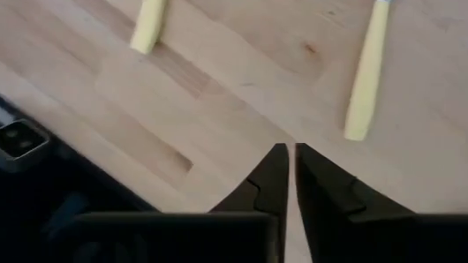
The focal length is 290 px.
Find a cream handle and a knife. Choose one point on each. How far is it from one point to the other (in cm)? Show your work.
Cream handle: pixel (365, 87), depth ≈ 22.9 cm
Knife: pixel (369, 60), depth ≈ 22.0 cm
Offset across the image ≈ 2.1 cm
Depth offset = 22.9 − 22.0 = 0.9 cm
Total distance = √(offset across the image² + depth offset²) = √(2.1² + 0.9²) = 2.3 cm
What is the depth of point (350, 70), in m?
0.227
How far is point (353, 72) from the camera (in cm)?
22.7
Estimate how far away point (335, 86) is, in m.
0.235
